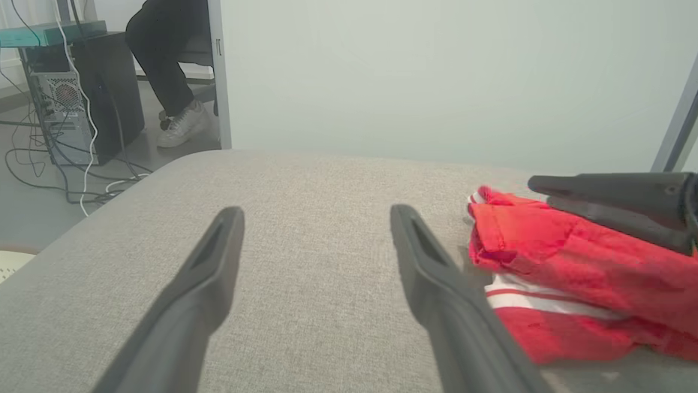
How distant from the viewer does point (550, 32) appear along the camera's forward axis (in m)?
0.72

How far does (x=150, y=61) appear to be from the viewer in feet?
4.75

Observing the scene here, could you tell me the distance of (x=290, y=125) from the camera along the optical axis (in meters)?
0.85

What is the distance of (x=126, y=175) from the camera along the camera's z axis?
52.36 inches

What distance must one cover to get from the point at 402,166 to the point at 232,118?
1.690 feet

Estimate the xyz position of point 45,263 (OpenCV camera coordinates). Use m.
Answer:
(-0.283, 0.063, 0.320)

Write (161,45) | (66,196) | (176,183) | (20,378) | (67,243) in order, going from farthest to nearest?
(161,45)
(66,196)
(176,183)
(67,243)
(20,378)

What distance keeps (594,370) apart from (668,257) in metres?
0.09

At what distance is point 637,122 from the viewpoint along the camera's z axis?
0.77m

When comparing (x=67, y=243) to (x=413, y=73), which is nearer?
(x=67, y=243)

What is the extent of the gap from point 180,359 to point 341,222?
310mm

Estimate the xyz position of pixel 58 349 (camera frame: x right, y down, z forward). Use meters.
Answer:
(-0.199, 0.105, 0.236)

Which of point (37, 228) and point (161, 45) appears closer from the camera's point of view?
point (37, 228)

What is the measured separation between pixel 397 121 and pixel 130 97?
3.823 feet

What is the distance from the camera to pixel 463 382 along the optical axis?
0.206ft

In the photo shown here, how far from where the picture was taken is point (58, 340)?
0.24m

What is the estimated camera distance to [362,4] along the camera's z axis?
725 mm

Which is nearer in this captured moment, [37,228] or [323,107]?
[323,107]

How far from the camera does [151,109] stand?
1.85 m

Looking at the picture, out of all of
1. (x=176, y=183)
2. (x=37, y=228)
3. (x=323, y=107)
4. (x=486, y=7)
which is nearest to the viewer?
(x=176, y=183)

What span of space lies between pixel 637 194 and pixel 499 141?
641 mm

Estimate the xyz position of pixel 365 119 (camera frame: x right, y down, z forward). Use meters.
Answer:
(0.035, -0.174, 0.830)

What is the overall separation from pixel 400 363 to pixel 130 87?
1569mm
